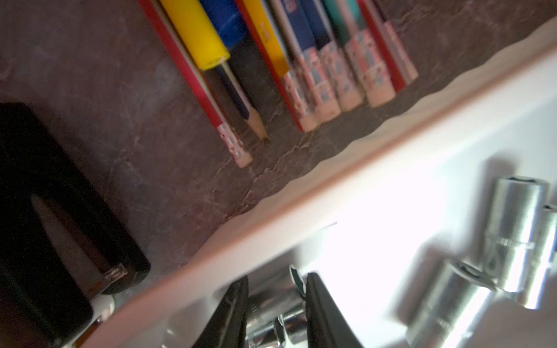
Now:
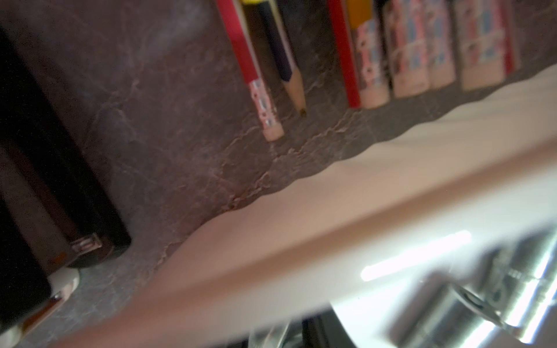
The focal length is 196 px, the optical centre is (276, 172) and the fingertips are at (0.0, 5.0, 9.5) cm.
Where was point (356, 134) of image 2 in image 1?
[318, 147]
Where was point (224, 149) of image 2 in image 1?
[212, 178]
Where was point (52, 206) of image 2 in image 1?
[87, 246]
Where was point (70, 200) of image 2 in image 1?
[100, 240]
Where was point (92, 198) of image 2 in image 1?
[116, 235]
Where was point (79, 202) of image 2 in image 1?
[106, 240]
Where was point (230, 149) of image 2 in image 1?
[217, 177]
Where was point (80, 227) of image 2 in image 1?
[109, 260]
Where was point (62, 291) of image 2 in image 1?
[102, 315]
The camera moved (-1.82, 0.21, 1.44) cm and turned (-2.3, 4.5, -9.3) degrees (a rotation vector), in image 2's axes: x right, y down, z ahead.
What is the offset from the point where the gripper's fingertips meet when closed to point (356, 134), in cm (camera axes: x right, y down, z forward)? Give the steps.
Match in image 1: (318, 147)
Lens distortion: small
Corrected for the turn = (318, 147) rotated by (2.3, -4.5, 9.3) degrees = (306, 145)
Parallax in x = 306 - 356 = -50 px
Pixels from centre = 306 - 276 = 30 px
Depth = (focal length × move right - pixels from centre × move ahead) / parallax = (196 × (-1.82) - 30 × 1.44) / (-50) = (-356.72 - 43.2) / (-50) = -399.92 / (-50) = 8.0 cm
Right of the camera ≈ 3.3 cm
Down from the camera ≈ -1.4 cm
Offset = (right, down, depth) - fingertips = (3.3, -1.4, 8.0) - (0.0, 5.0, 9.5) = (3.3, -6.4, -1.5) cm
Would the fingertips close on that exact spot? no
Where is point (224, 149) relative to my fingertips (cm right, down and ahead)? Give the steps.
Match in image 1: (212, 178)
Lens distortion: small
Corrected for the turn = (212, 178) rotated by (2.3, -4.5, 9.3) degrees = (195, 158)
Parallax in x = 195 - 224 = -29 px
Pixels from centre = 195 - 276 = -81 px
Depth = (focal length × move right - pixels from centre × move ahead) / parallax = (196 × (-1.82) - (-81) × 1.44) / (-29) = (-356.72 - (-116.64)) / (-29) = -240.08 / (-29) = 8.3 cm
Right of the camera = (x - centre x) × depth / focal length = (224 - 276) × 8.3 / 196 = -2.2 cm
Down from the camera = (y - centre y) × depth / focal length = (149 - 172) × 8.3 / 196 = -1.0 cm
Offset = (right, down, depth) - fingertips = (-2.2, -1.0, 8.3) - (0.0, 5.0, 9.5) = (-2.2, -6.0, -1.2) cm
Would the fingertips close on that exact spot? no
